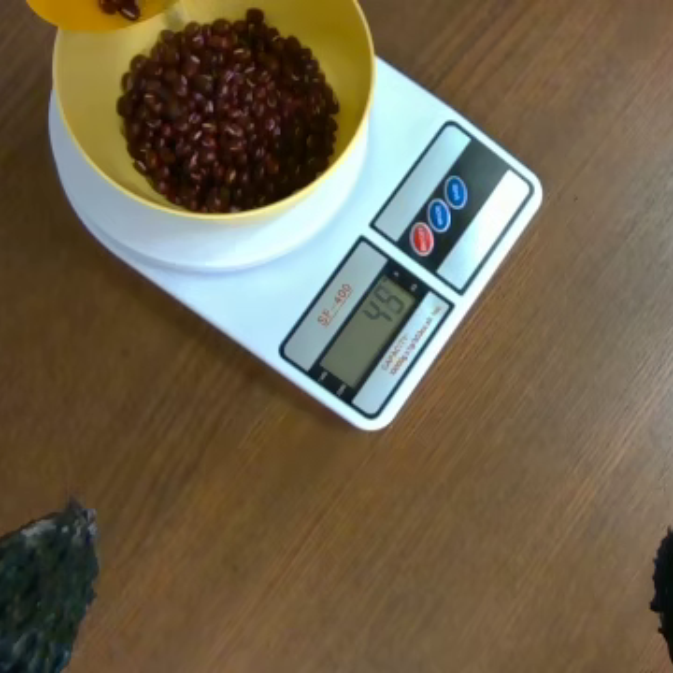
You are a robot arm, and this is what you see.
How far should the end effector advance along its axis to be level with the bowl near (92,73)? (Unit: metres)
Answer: 0.192 metres
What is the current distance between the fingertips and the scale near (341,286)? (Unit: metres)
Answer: 0.197 metres
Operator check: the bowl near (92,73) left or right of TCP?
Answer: left
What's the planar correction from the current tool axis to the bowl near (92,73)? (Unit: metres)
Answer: left by 0.117 metres; up by 0.061 metres
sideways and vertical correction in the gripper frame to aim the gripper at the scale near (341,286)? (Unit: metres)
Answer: left by 0.021 metres; down by 0.031 metres
